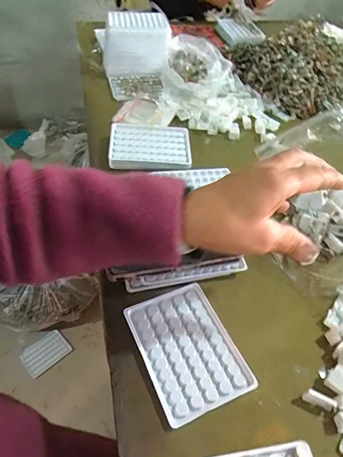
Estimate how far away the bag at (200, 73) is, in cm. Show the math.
Edges: (162, 68), (230, 68)
Physical span ≈ 12.8 cm
Span in the image = 230 − 162 = 68 px
Focal length ≈ 350 px
Distance = focal length × physical span ÷ span in the image = 350 × 12.8 ÷ 68 = 65.9 cm
